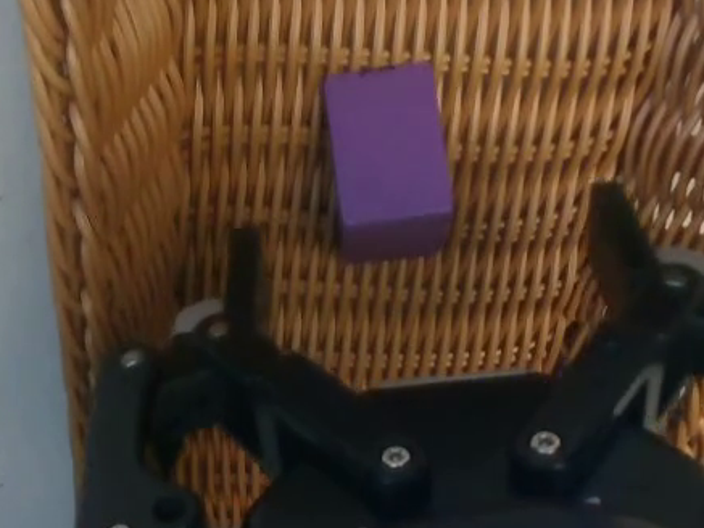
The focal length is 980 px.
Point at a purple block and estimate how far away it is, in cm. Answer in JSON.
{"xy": [385, 160], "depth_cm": 25.9}
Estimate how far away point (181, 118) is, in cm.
27.0
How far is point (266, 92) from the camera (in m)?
0.27
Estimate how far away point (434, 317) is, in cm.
31.6
